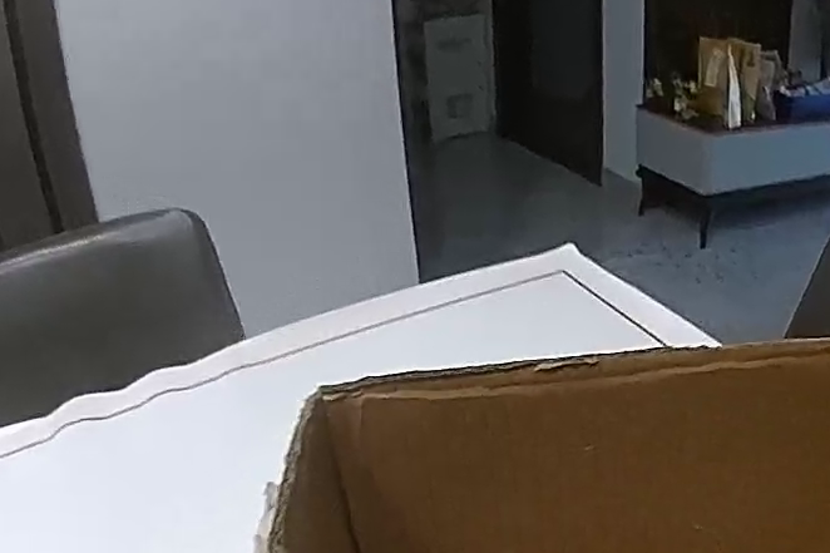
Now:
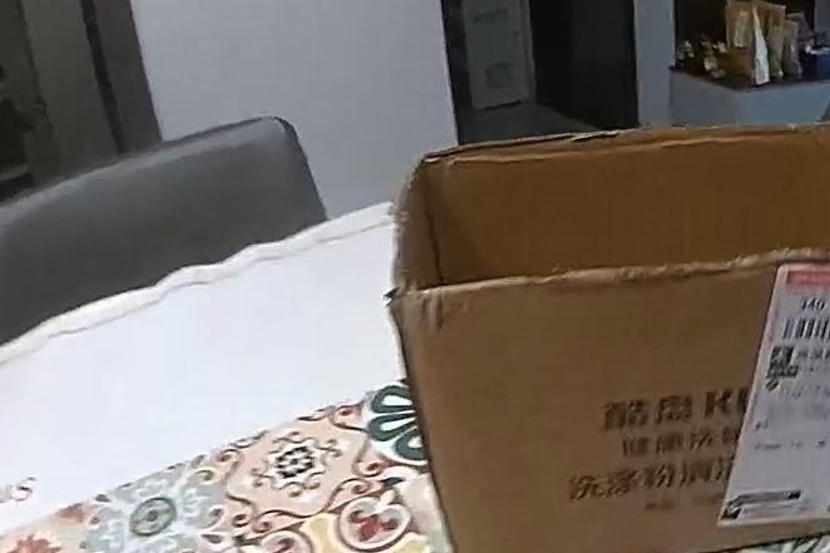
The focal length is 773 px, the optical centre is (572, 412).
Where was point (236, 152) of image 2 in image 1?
[137, 252]
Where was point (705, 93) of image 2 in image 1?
[674, 135]
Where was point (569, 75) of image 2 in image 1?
[532, 111]
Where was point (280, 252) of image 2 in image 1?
[185, 381]
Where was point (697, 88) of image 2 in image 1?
[666, 129]
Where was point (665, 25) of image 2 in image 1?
[634, 60]
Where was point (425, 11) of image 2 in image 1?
[378, 52]
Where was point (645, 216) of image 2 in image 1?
[631, 464]
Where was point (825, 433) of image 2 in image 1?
out of view
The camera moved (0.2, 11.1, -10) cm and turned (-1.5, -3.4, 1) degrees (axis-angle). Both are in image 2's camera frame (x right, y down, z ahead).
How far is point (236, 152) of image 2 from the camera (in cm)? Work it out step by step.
Match in image 1: (137, 252)
Lens distortion: too large to triangulate
Estimated depth: about 65.3 cm
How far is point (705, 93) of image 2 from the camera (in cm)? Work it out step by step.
Match in image 1: (674, 135)
Lens distortion: too large to triangulate
Estimated depth: about 238.8 cm
